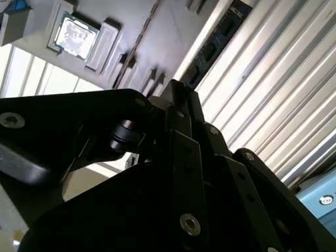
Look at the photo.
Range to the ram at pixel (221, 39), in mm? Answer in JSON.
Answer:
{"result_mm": 138}
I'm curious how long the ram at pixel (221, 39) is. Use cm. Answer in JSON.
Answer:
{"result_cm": 5.3}
